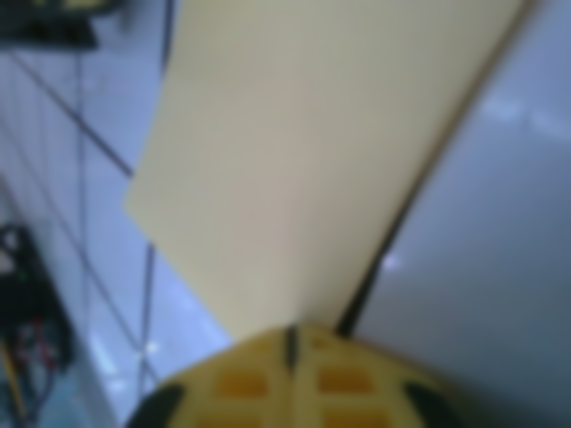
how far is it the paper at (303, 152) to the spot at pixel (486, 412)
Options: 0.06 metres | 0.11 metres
0.06 metres
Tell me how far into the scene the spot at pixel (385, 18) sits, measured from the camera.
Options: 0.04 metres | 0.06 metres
0.06 metres
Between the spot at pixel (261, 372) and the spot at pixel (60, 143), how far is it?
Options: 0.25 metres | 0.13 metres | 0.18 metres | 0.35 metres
0.25 metres
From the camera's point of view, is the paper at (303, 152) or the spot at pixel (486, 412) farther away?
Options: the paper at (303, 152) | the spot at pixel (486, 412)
the paper at (303, 152)
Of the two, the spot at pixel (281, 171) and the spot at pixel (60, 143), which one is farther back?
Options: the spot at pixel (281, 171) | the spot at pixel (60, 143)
the spot at pixel (60, 143)
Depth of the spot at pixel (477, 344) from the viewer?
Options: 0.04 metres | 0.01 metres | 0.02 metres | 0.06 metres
0.06 metres
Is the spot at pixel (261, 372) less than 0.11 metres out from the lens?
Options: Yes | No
Yes
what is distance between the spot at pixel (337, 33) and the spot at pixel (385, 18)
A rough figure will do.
0.01 metres
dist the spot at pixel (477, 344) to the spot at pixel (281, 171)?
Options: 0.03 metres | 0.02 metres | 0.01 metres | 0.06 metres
0.06 metres
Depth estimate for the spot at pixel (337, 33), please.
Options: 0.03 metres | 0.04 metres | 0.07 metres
0.07 metres
